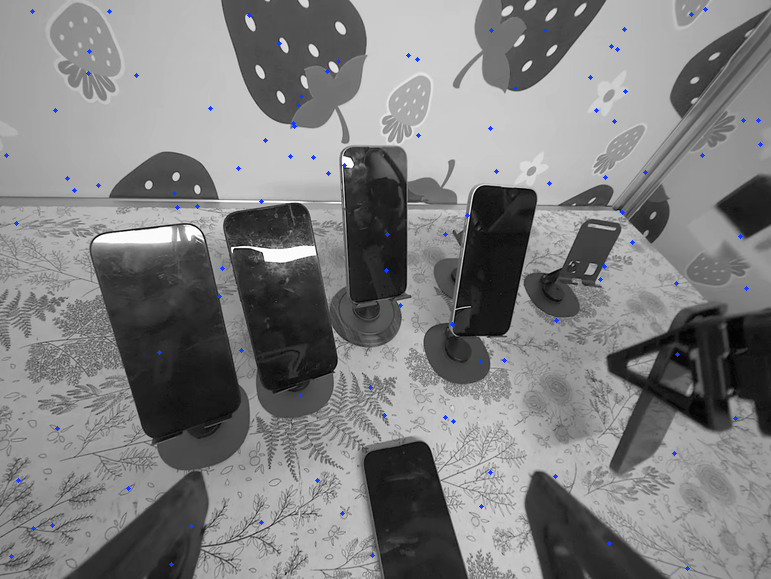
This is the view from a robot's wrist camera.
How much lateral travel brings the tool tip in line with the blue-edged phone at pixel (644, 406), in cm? Estimate: 22.1cm to the right.
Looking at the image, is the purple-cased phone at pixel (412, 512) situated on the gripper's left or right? Right, no doubt.
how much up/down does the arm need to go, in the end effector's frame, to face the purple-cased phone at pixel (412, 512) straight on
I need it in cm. Just 19.9cm down.
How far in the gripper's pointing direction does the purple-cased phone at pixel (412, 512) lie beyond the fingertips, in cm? Estimated 12.1cm.
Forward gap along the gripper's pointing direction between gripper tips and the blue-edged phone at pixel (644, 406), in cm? 13.0cm or so.
